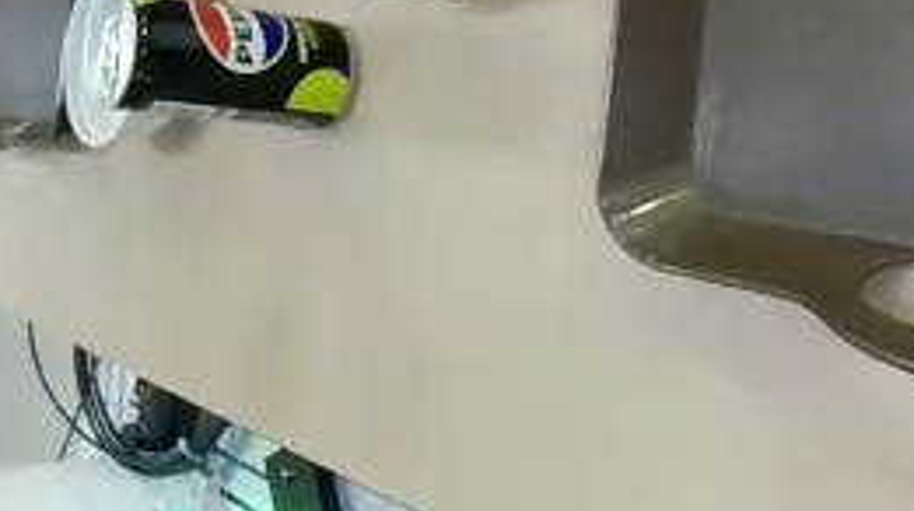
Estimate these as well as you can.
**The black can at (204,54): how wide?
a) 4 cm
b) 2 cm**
a)

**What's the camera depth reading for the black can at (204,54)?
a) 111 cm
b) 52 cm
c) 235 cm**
b)

